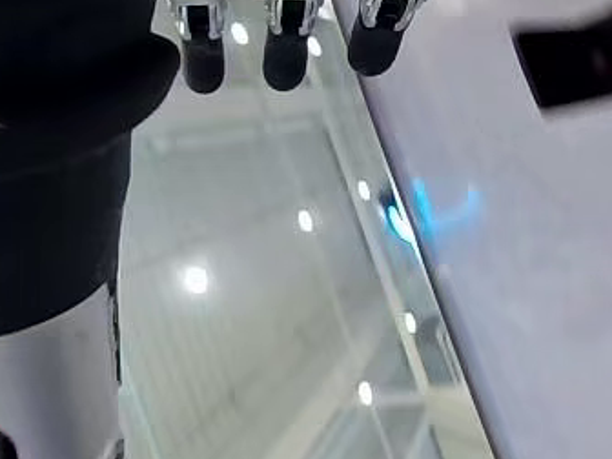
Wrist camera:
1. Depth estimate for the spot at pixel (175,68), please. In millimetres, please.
Somewhere near 63 mm.
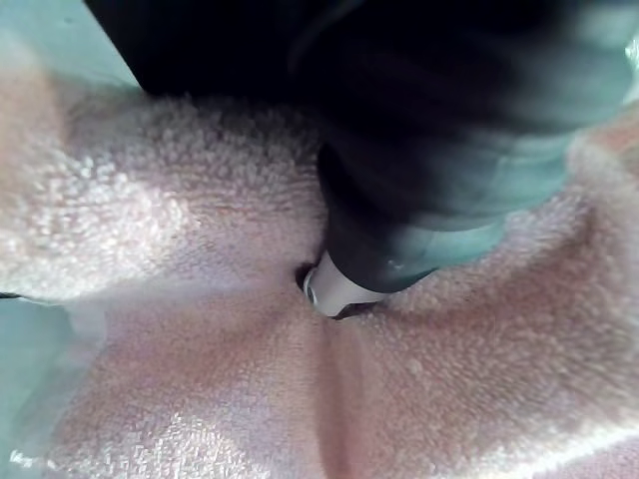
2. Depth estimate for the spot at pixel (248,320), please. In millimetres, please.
Somewhere near 107 mm.
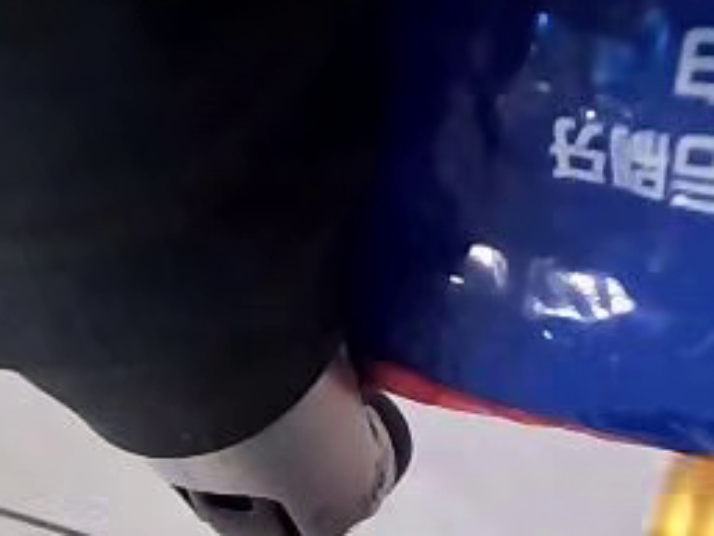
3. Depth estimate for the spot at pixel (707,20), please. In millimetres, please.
Somewhere near 63 mm.
